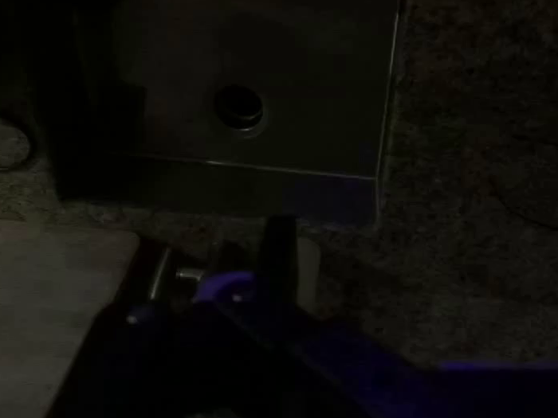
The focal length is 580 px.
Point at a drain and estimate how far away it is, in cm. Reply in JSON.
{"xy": [240, 107], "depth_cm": 102.2}
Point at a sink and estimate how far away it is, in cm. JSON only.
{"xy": [314, 70], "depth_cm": 96.7}
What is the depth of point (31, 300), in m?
0.864
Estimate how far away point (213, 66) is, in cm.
97.9
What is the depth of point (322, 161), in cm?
105.8
